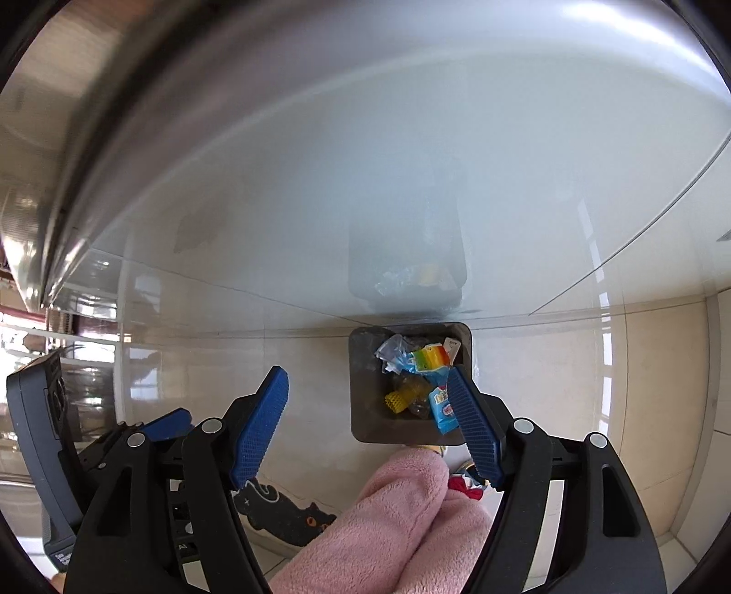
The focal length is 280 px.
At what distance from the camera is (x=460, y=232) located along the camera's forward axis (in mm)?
153

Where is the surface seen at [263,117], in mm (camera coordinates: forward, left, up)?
(63, 28, 52)

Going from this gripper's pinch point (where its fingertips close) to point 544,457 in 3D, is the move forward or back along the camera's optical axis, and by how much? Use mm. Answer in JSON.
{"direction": "back", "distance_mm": 69}

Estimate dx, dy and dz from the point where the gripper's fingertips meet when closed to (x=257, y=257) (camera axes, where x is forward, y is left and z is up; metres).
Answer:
(0.057, 0.076, 0.067)

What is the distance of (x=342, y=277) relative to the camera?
245mm

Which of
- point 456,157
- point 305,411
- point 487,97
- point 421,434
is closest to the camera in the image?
point 487,97

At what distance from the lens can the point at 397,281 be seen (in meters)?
0.260

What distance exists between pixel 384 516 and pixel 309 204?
1.807ft

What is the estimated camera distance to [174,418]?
0.179 metres

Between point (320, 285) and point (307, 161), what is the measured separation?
0.618ft

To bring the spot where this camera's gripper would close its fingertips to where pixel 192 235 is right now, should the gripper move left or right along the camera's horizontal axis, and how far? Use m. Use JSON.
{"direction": "left", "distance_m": 0.101}

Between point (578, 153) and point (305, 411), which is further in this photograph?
point (305, 411)

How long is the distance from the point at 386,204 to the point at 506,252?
0.110 m

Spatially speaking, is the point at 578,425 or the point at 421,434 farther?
the point at 578,425

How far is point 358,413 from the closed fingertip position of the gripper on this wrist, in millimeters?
348

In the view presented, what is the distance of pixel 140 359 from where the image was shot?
132.1cm

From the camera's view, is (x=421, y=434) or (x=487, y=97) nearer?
(x=487, y=97)

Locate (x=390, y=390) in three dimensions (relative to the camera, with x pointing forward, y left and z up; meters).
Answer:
(0.575, -0.055, -0.191)

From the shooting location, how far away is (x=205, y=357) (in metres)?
1.076

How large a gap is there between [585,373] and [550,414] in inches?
5.80

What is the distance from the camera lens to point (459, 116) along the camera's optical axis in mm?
65

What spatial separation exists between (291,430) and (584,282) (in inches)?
35.90

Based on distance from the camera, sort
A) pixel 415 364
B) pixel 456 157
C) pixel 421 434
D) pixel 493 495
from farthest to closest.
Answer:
pixel 493 495 > pixel 415 364 > pixel 421 434 > pixel 456 157

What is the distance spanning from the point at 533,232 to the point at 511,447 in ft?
0.426

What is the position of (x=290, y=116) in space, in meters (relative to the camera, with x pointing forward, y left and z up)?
(0.065, 0.021, 0.052)

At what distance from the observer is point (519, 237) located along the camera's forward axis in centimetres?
15.5

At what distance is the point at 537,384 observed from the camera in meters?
0.605
